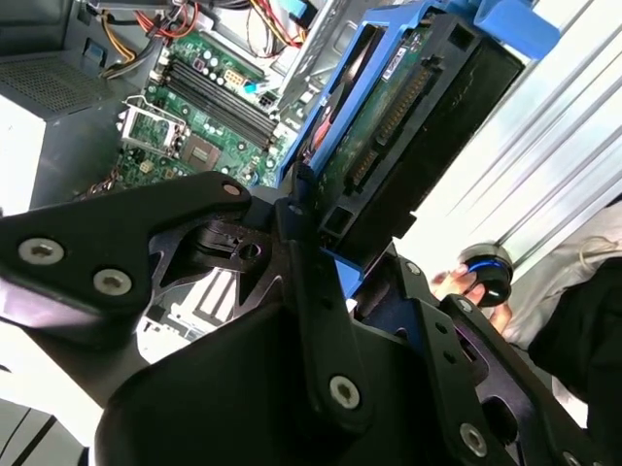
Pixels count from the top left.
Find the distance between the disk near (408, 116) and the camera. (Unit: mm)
107mm
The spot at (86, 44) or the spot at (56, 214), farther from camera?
the spot at (86, 44)
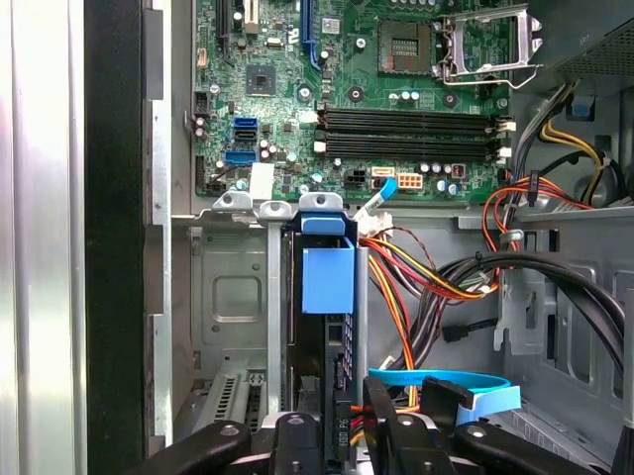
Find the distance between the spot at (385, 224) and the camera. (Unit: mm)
295mm
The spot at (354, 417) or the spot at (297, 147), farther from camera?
the spot at (297, 147)
